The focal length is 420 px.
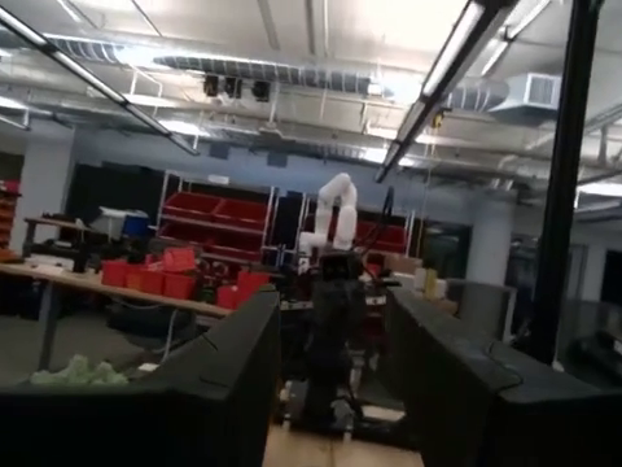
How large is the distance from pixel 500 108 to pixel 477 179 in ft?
4.835

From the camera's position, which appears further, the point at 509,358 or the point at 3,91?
the point at 3,91

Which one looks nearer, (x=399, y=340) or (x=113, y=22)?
(x=399, y=340)

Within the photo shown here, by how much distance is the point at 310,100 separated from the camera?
4108mm

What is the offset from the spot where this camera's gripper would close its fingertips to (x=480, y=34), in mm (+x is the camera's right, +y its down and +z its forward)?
(750, -912, 1782)

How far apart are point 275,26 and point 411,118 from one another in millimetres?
1260

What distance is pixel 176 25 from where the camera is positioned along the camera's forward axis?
11.170ft

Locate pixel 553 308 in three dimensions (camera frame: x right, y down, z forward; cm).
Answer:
(41.4, 12.7, 71.7)

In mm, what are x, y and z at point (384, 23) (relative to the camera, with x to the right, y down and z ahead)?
(517, -1478, 2974)

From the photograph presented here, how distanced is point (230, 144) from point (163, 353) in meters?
2.518

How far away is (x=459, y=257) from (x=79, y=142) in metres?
4.412

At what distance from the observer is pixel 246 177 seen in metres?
4.711

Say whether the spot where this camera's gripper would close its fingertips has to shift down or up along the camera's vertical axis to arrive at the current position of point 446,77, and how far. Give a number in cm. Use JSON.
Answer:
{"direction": "up", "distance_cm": 89.8}

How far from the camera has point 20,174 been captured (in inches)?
178.72

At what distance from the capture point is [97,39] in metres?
3.410

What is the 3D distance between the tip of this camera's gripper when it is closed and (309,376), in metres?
0.693

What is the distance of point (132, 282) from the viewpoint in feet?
7.988

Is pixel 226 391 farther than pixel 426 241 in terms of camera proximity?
No

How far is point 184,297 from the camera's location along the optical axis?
2362mm

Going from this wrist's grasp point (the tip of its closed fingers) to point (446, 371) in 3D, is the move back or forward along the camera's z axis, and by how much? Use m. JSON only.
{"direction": "back", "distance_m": 0.035}

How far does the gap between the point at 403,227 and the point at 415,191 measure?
0.437m

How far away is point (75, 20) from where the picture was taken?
134.96 inches

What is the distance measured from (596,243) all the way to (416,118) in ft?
8.157

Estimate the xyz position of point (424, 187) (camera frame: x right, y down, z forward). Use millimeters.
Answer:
(1239, -502, 4621)

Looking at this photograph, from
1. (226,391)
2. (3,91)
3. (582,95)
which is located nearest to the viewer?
(226,391)

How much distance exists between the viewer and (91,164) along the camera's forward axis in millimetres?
4690

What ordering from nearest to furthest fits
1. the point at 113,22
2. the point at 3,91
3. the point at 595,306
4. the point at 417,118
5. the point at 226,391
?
the point at 226,391 < the point at 595,306 < the point at 417,118 < the point at 113,22 < the point at 3,91
